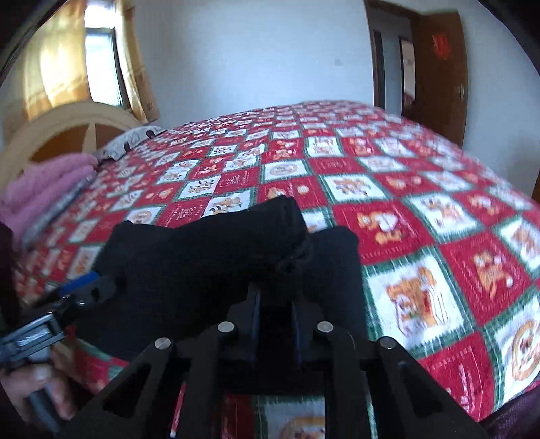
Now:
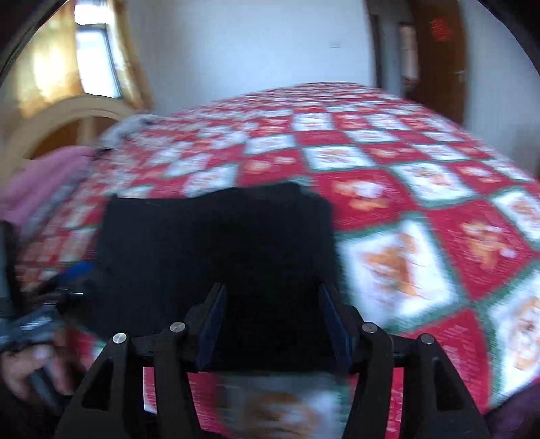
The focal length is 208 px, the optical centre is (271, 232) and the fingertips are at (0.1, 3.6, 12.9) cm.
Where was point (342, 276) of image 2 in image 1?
[372, 308]
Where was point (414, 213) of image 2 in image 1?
[429, 247]
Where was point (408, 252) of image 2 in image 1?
[425, 284]
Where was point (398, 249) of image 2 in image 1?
[417, 281]
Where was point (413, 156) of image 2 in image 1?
[424, 186]
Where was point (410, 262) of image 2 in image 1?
[428, 293]
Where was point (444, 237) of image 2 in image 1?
[455, 269]
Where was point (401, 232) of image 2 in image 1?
[418, 265]
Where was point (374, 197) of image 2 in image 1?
[392, 230]
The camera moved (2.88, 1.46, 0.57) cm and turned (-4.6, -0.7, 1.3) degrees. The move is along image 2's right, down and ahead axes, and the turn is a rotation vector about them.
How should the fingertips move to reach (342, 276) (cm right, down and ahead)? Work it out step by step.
In image 1: (372, 308)
Lens distortion: too large to triangulate
Depth by eye ~ 13.7 cm
Right of the camera ~ 4.9 cm
Down from the camera ~ 3.1 cm
Offset = (right, down, depth) - fingertips = (4.9, 3.1, 13.7) - (0.1, 3.6, 12.9) = (4.8, -0.5, 0.8) cm
Would closing now pinch that exact spot? maybe
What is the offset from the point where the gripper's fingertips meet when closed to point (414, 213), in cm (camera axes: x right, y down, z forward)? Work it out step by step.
In image 1: (429, 247)
Lens distortion: too large to triangulate
Depth by eye ~ 15.0 cm
Right of the camera ~ 12.4 cm
Down from the camera ~ -1.7 cm
Offset = (right, down, depth) - fingertips = (12.4, -1.7, 15.0) - (0.1, 3.6, 12.9) = (12.3, -5.3, 2.1) cm
Would closing now pinch that exact spot? no
